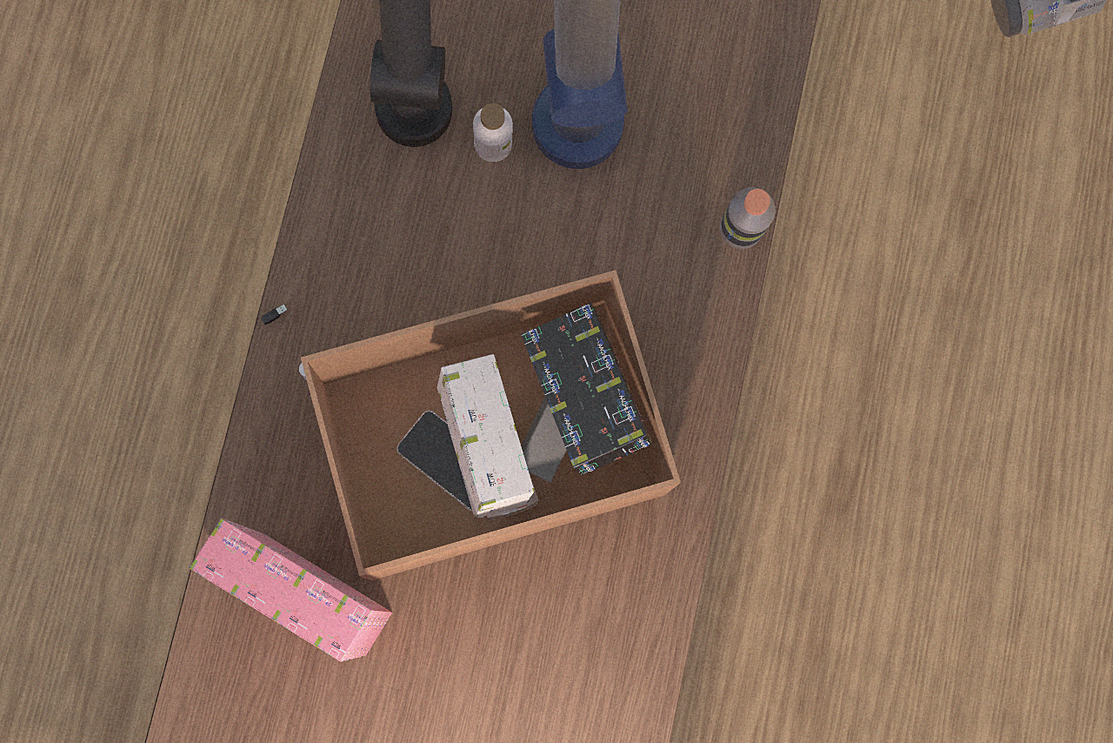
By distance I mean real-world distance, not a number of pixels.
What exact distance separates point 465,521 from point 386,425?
0.157 m

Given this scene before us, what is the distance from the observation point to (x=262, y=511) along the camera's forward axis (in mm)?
1839

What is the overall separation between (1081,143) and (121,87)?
183.8cm

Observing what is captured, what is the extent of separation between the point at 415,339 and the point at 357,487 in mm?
218

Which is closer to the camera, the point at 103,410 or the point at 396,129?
the point at 396,129

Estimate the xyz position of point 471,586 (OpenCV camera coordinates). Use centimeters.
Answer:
(-10.5, 26.7, 183.3)

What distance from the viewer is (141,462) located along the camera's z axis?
2678 mm

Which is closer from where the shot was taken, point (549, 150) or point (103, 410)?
point (549, 150)

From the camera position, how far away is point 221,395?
270.4 centimetres

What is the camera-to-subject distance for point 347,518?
1673 mm

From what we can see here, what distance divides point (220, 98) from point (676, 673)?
1.535 meters

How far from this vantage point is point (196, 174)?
2772mm

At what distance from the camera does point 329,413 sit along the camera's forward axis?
1806 mm

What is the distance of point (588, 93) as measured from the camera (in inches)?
67.23

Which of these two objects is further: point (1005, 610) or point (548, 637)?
point (1005, 610)

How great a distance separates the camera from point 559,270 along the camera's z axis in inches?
75.02

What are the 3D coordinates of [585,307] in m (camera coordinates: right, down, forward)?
(0.034, -0.075, 1.728)
